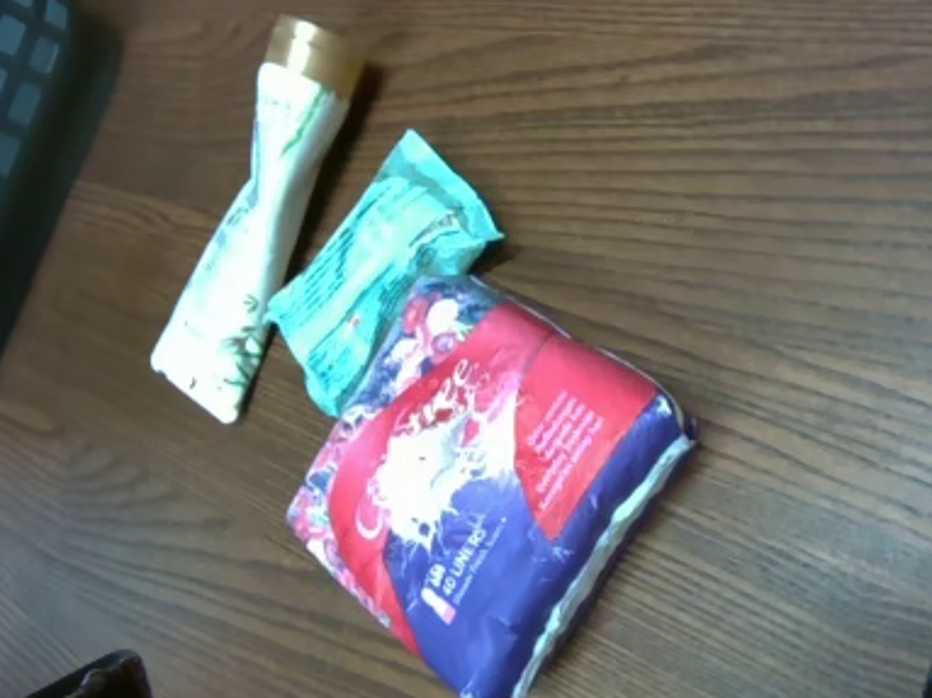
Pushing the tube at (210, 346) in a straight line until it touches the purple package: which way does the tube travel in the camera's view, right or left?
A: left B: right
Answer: B: right
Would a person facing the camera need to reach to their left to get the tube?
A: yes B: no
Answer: B: no
